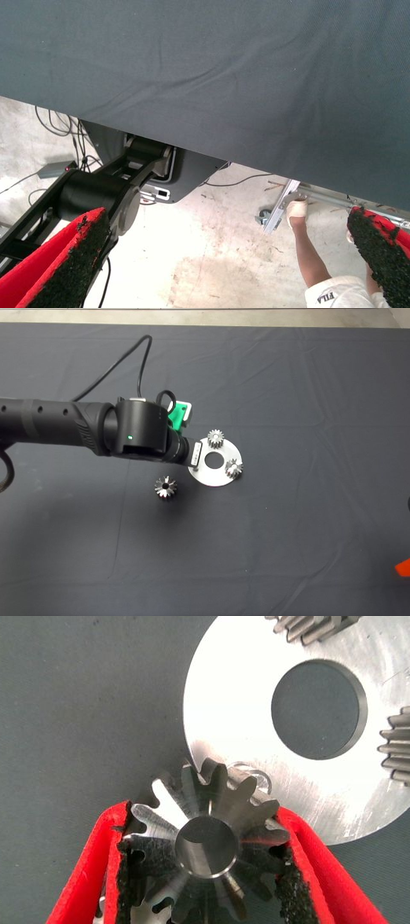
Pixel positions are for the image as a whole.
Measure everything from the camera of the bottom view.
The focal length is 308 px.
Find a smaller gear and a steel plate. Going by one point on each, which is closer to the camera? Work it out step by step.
Smaller gear: at (206, 850), depth ≈ 7.4 cm
Steel plate: at (228, 688), depth ≈ 15.4 cm
Depths: 7.4 < 15.4
Answer: smaller gear
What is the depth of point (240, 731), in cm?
15.5
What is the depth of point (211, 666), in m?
0.154
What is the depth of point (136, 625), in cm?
15.7
